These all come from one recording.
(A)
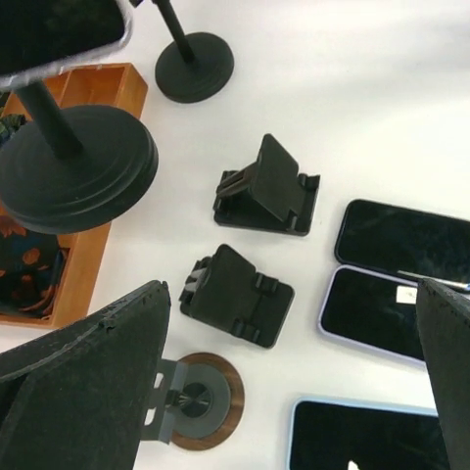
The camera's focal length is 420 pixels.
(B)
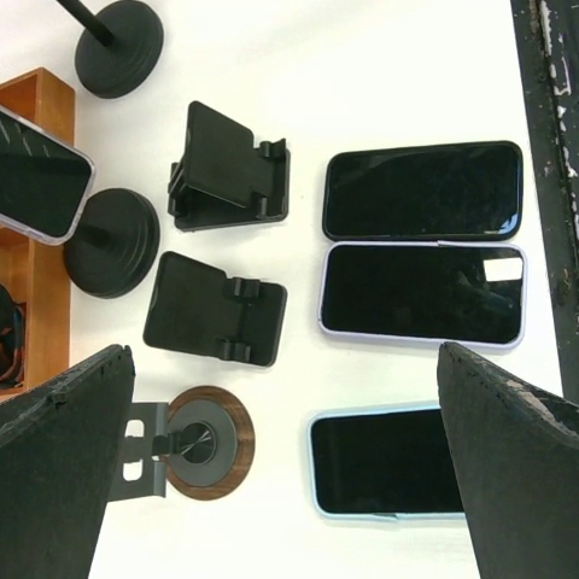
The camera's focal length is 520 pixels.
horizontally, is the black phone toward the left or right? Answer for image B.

right

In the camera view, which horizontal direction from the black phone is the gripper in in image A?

left

